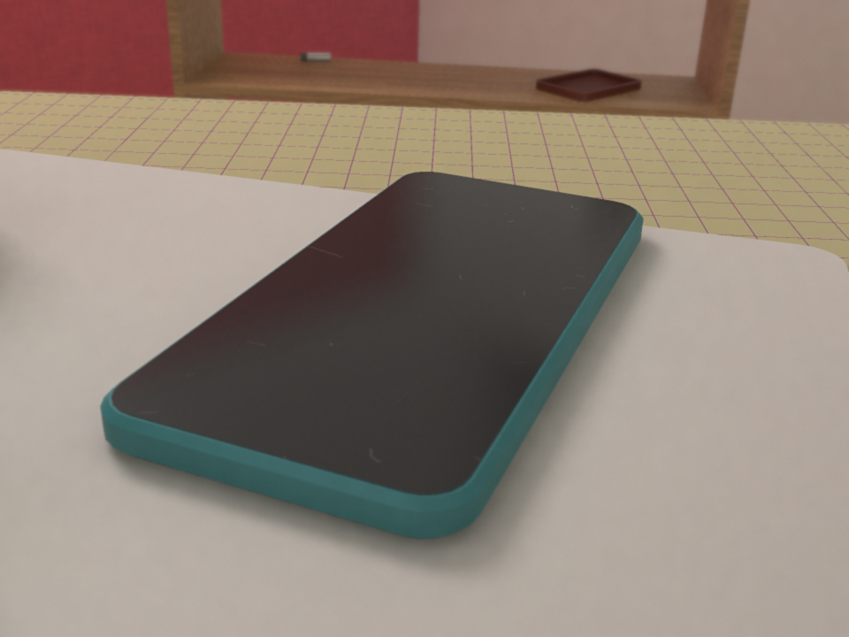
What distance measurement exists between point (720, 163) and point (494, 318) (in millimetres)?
160

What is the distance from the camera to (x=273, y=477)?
0.520 feet

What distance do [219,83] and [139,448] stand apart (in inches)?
56.09

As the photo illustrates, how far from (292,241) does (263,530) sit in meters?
0.12

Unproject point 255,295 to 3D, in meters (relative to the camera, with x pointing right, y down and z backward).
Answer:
(-0.036, -0.005, -0.211)

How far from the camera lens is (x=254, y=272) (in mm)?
240

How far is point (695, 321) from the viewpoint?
0.737 ft

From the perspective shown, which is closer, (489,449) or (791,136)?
(489,449)

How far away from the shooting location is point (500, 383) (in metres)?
0.18

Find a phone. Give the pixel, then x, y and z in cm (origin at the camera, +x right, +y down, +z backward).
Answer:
(386, 354), at (-0.7, 0.7, -19.0)

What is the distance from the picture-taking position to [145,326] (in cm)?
21.4

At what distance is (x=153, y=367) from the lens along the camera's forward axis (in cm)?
18.3

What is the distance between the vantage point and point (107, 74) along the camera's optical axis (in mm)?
2949

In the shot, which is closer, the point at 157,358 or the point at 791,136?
the point at 157,358

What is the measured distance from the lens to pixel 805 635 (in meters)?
0.14

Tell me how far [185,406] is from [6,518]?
33 millimetres

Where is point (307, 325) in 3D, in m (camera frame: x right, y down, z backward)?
(-0.024, 0.001, -0.199)

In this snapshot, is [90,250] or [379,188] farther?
[379,188]
